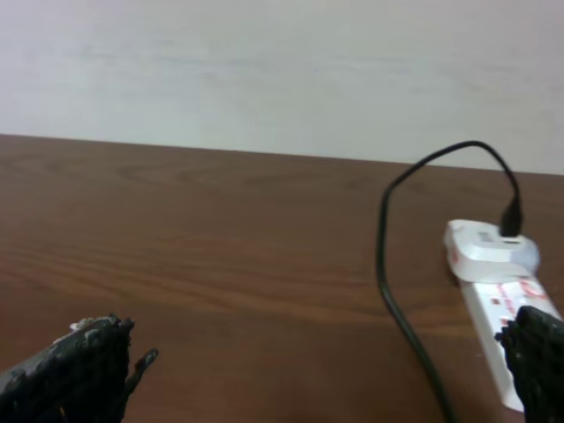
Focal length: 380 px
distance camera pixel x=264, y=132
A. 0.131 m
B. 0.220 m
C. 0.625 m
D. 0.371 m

C

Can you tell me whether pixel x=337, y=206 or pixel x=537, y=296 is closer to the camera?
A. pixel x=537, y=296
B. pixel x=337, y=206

A

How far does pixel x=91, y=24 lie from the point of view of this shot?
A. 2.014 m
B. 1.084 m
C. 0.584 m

C

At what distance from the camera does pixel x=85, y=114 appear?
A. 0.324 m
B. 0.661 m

B

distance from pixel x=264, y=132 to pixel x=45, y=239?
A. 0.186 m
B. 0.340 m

B

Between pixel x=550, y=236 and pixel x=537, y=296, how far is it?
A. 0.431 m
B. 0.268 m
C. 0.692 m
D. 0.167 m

D

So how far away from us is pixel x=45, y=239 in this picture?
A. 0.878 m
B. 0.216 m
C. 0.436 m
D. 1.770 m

C

